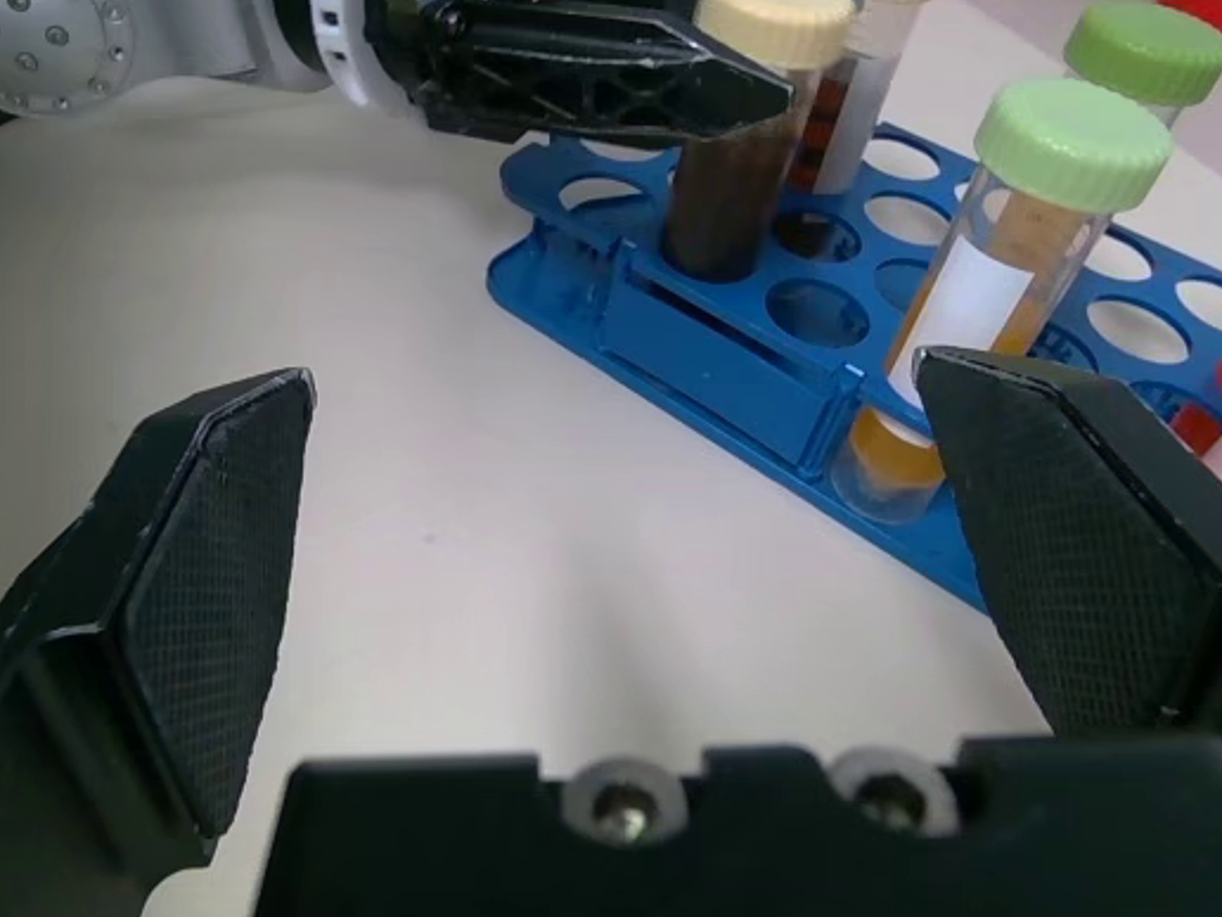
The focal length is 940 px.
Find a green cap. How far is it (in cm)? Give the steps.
Pixel: (1073, 145)
Edge pixels: (988, 112), (1157, 175)
Apparent span = √((1157 − 988)² + (175 − 112)²) = 180 px
True span ≈ 3.2 cm
Depth = focal length × true span ÷ apparent span = 940 × 3.2 ÷ 180 = 16.7 cm
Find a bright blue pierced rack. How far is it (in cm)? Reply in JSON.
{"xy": [763, 361], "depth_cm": 24.3}
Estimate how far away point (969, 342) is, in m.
0.206
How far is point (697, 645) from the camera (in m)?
0.222
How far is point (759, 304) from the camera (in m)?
0.246
